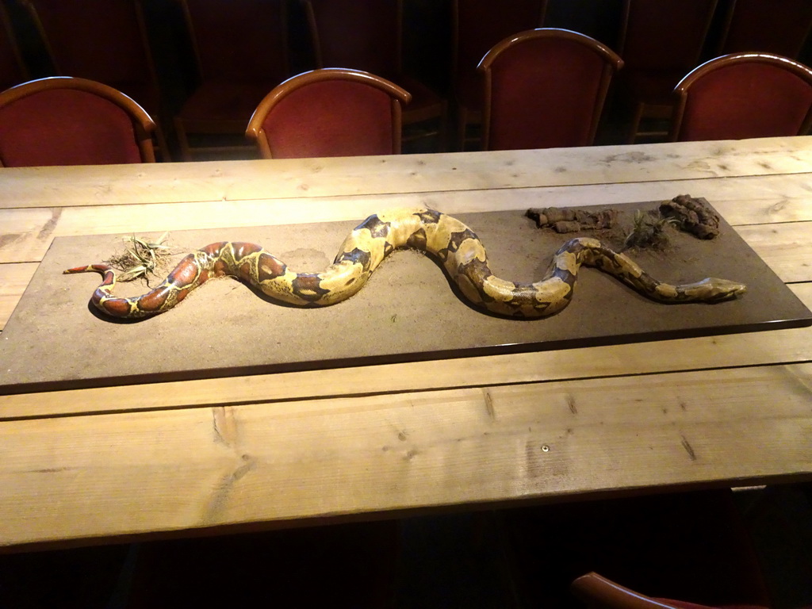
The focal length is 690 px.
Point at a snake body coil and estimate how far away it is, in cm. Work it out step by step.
Position in the image: (377, 247)
Endpoints: (65, 272), (742, 286)
Size in the image = √((742 − 65)² + (286 − 272)²) = 677 px
Actual size ≈ 140.9 cm
Depth = focal length × actual size ÷ size in the image = 690 × 140.9 ÷ 677 = 143.6 cm
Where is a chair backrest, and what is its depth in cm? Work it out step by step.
Position in the image: (329, 115)
Endpoints: (247, 127), (407, 102)
Size in the image = √((407 − 247)² + (127 − 102)²) = 162 px
Actual size ≈ 44.2 cm
Depth = focal length × actual size ÷ size in the image = 690 × 44.2 ÷ 162 = 188.3 cm
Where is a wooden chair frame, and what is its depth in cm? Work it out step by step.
Position in the image: (322, 77)
Endpoints: (254, 112), (407, 92)
Size in the image = √((407 − 254)² + (112 − 92)²) = 154 px
Actual size ≈ 41.5 cm
Depth = focal length × actual size ÷ size in the image = 690 × 41.5 ÷ 154 = 185.9 cm
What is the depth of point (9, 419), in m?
1.23
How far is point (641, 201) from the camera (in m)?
1.69
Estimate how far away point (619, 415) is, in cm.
124.2
